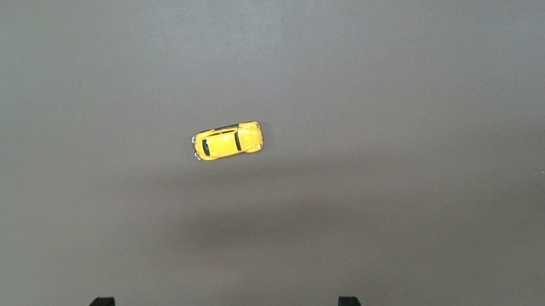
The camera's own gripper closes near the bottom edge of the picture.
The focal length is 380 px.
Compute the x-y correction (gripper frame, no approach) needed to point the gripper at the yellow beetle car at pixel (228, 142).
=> Left 2.5 cm and up 5.4 cm
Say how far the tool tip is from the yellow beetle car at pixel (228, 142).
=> Around 41.8 cm
